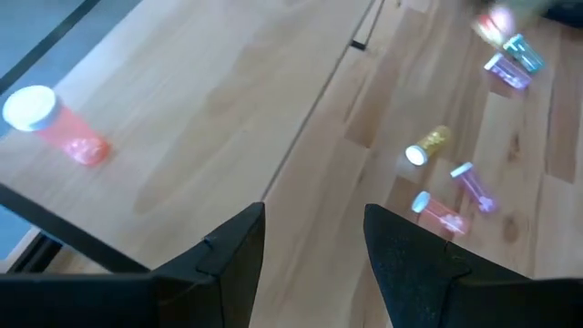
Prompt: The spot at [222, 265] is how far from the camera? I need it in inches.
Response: 2.4 inches

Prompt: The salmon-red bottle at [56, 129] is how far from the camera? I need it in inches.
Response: 6.8 inches

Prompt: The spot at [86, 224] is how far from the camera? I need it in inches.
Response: 7.8 inches

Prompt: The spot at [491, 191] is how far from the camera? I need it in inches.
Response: 14.8 inches

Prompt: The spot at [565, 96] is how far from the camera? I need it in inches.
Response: 17.3 inches

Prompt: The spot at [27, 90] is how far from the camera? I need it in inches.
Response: 6.5 inches

